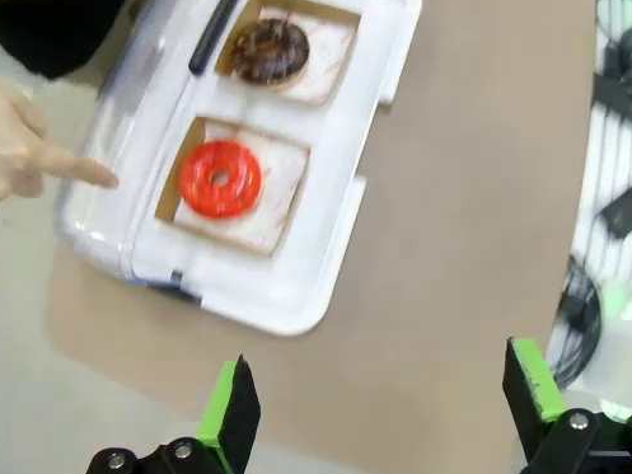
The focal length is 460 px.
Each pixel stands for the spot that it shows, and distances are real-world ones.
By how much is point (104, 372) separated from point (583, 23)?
0.773 metres

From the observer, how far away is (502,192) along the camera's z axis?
48.9cm

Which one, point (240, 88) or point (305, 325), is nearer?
point (305, 325)

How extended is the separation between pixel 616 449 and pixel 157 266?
475mm

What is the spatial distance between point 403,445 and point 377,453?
0.100 ft

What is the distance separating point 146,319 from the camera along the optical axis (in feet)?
1.659

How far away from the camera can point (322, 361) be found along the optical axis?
0.483m

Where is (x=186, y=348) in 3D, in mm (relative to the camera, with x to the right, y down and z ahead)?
(-147, 126, 498)

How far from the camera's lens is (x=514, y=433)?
45.5cm

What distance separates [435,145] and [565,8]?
0.977 ft

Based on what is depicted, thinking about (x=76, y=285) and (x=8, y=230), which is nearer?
(x=76, y=285)

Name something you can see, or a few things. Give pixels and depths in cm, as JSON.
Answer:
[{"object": "brown table", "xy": [440, 233], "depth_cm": 49.0}]

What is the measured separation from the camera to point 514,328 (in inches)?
18.46

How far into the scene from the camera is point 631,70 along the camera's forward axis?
24.34 inches

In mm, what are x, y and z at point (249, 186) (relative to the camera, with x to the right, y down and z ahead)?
(-69, -53, 478)

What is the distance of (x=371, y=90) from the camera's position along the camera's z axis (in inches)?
19.95

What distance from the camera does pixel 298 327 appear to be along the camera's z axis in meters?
0.462
